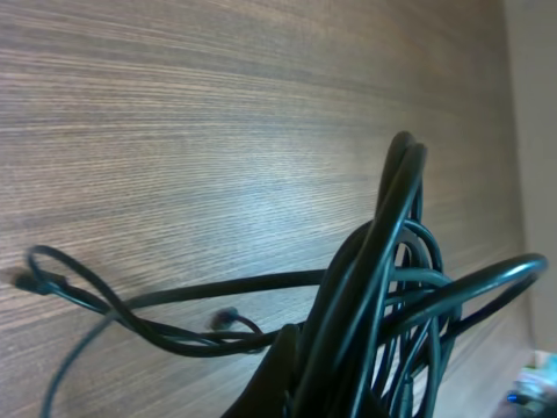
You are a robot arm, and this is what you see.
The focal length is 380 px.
<question>Say the depth of pixel (85, 119).
(a) 19.0 inches
(b) 9.6 inches</question>
<answer>(b)</answer>
<question>How much distance separates the camera from pixel (239, 88)?
(a) 6.9 inches
(b) 22.9 inches
(c) 41.7 inches
(d) 12.5 inches</question>
<answer>(d)</answer>
<question>Work out how much farther pixel (492, 357) lies from the camera than pixel (132, 395) does.
(a) 15.0 inches
(b) 26.1 inches
(c) 8.6 inches</question>
<answer>(a)</answer>
<question>Along the viewing direction, how far away is pixel (215, 64)?
(a) 22.2 inches
(b) 12.0 inches</question>
<answer>(b)</answer>
<question>Does pixel (95, 170) sit beyond the 6.5 inches mark from the camera?
(a) No
(b) Yes</question>
<answer>(b)</answer>
<question>What distance is pixel (287, 51) from the camera at?
(a) 13.9 inches
(b) 7.3 inches</question>
<answer>(a)</answer>
